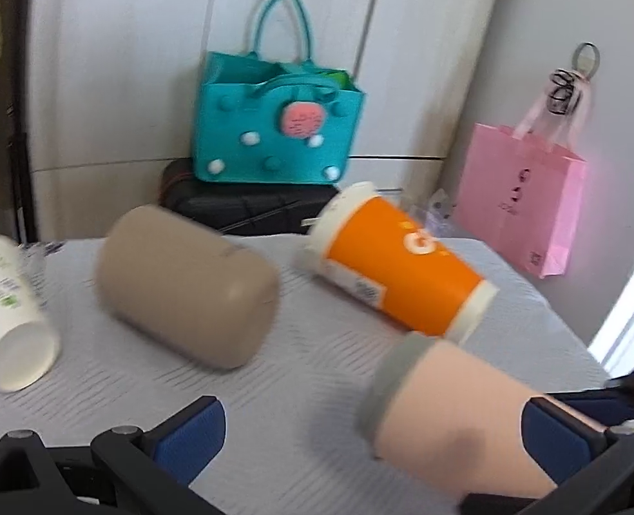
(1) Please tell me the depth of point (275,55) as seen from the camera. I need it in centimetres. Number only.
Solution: 92.7
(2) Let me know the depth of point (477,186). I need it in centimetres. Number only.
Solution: 106.1
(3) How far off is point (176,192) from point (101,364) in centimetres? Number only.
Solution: 61.6
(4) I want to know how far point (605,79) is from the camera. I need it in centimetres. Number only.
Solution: 80.1
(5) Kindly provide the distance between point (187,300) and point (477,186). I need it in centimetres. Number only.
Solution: 93.0
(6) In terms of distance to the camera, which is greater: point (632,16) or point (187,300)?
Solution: point (632,16)
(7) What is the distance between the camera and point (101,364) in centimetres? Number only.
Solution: 27.5
